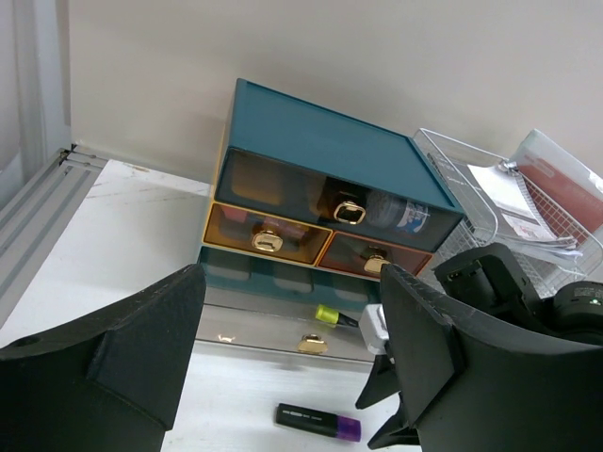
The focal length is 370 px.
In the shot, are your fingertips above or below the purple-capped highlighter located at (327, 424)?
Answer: Above.
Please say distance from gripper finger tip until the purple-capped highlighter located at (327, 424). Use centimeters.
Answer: 35.7 cm.
